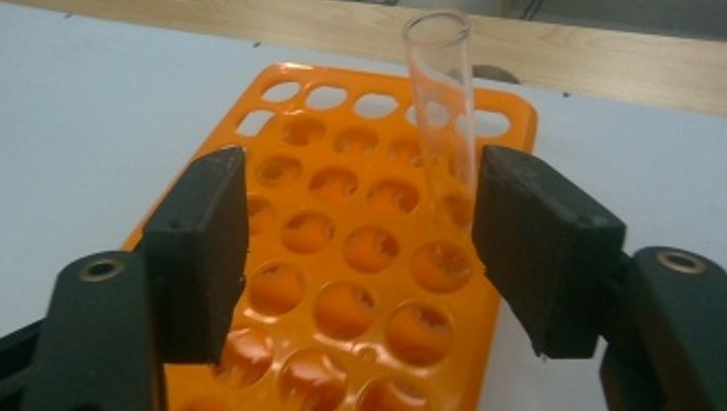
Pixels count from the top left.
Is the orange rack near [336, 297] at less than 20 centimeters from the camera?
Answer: yep
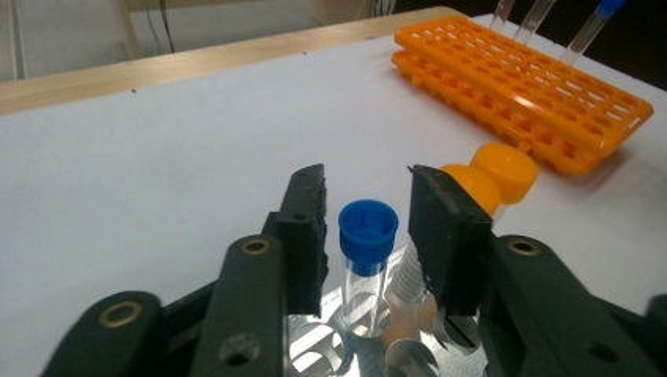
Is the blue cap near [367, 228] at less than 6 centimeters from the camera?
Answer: nope
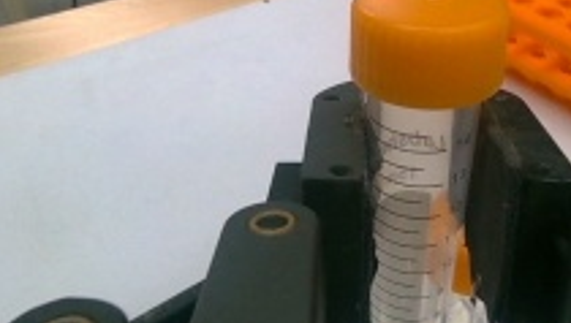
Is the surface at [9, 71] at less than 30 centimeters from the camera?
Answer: nope
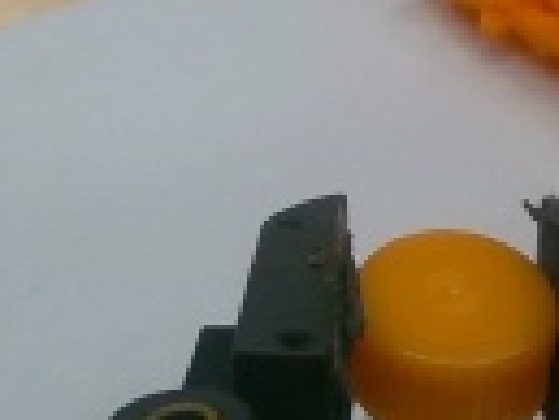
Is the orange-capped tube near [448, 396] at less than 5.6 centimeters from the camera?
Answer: nope
